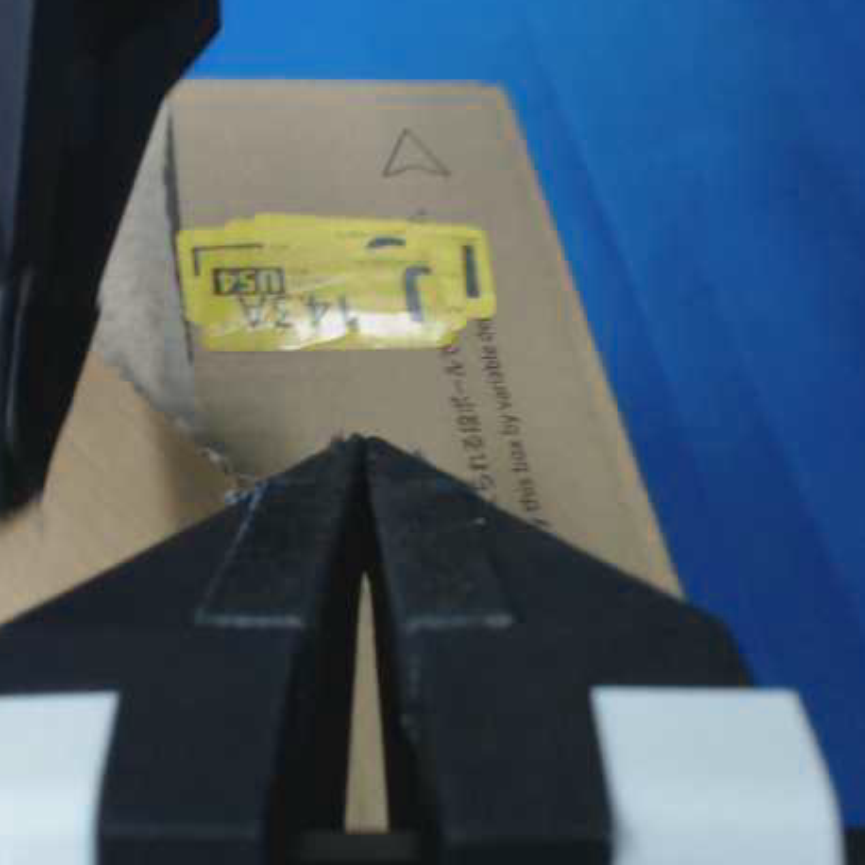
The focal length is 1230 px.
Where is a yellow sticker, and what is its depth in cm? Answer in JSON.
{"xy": [335, 284], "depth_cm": 24.0}
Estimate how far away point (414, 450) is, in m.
0.217
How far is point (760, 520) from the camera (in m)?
0.339
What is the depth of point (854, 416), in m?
0.360
